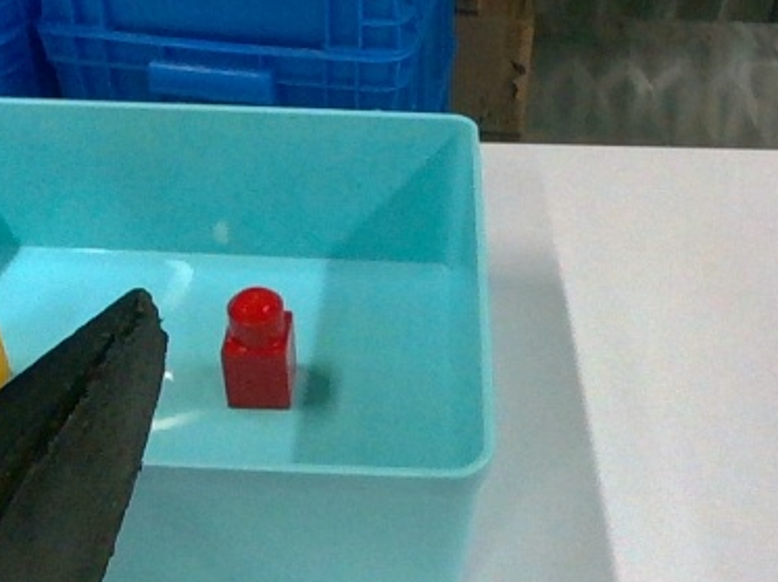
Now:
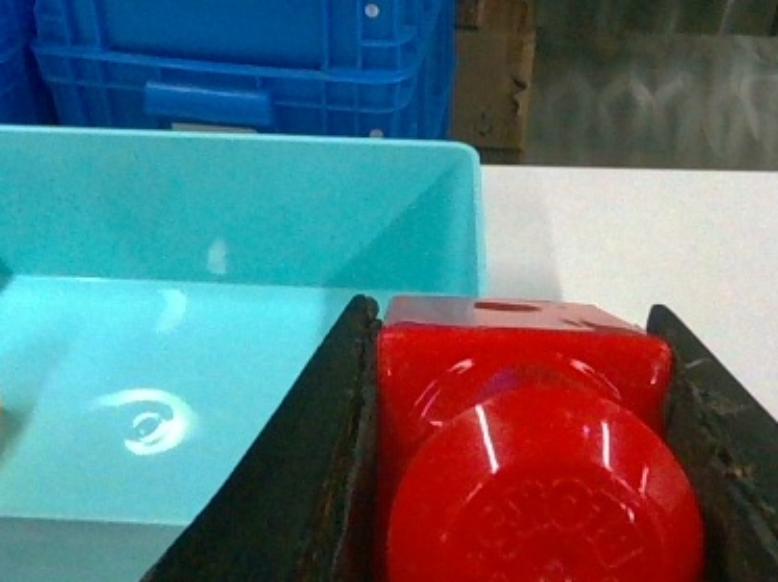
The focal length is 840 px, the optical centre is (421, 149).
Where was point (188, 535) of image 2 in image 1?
on the gripper
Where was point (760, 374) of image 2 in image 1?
[753, 342]
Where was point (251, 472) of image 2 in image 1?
on the gripper
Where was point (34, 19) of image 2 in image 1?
out of view
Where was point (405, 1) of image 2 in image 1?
out of view
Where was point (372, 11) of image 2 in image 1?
out of view
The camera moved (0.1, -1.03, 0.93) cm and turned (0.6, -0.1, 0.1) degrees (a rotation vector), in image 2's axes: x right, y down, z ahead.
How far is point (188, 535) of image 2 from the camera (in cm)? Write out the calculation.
In image 1: it moves with the camera, so can't triangulate
Depth ~ 6.6 cm
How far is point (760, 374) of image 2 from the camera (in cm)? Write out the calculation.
In image 1: (753, 342)
Lens distortion: small
Without the rotation = (753, 342) rotated by (-0.6, 0.1, -0.1) degrees = (756, 351)
Parallax in y = 351 - 374 = -23 px
Pixels from centre = 351 - 149 = 202 px
Depth = (focal length * move down - pixels from centre * move ahead) / parallax = (840 * (-1.03) - 202 * 0.93) / (-23) = (-865.2 - 187.86) / (-23) = -1053.06 / (-23) = 45.8 cm
